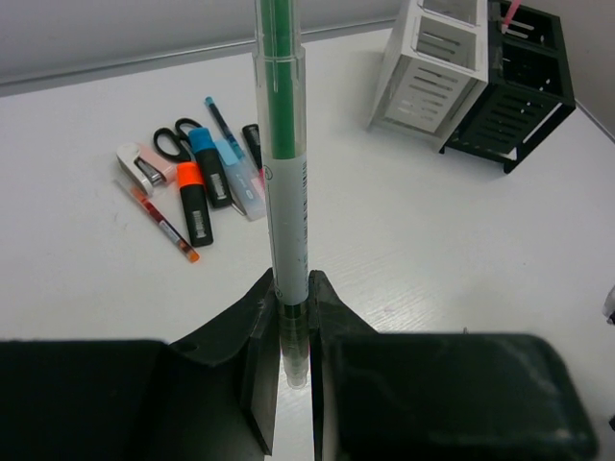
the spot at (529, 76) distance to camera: 19.0 in
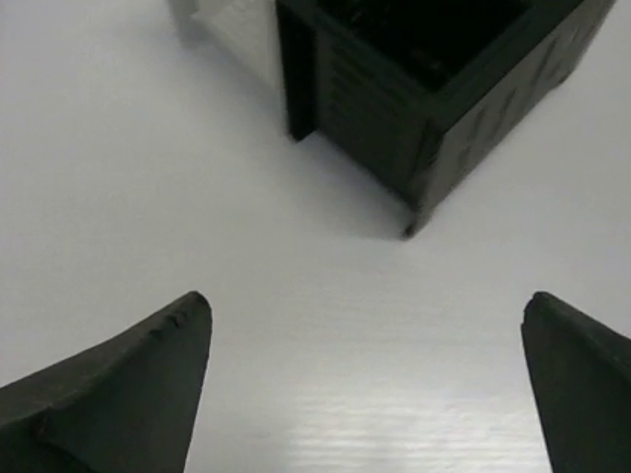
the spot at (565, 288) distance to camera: 14.1 in
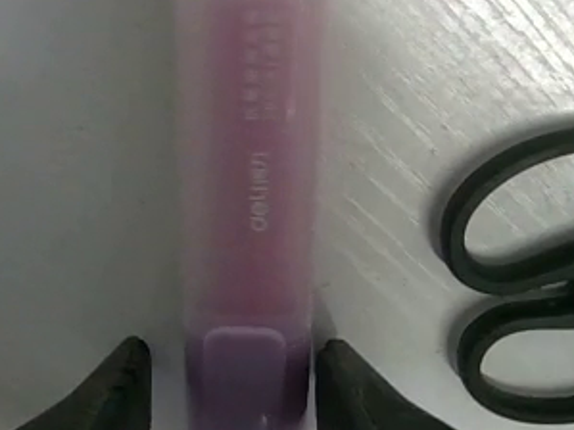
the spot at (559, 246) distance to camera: 5.4 in
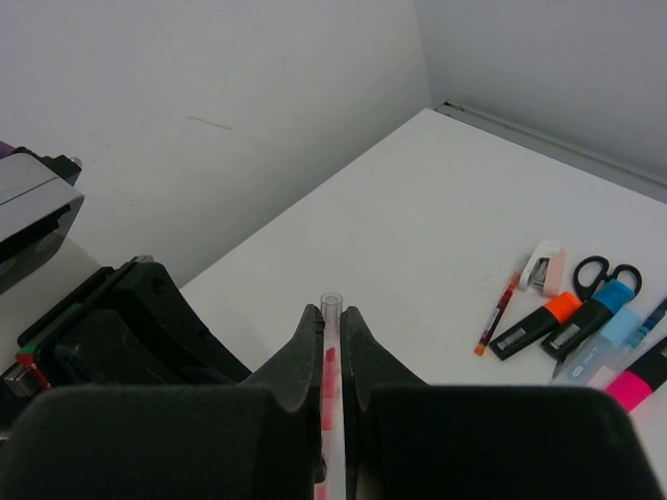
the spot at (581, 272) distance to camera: 18.4 in
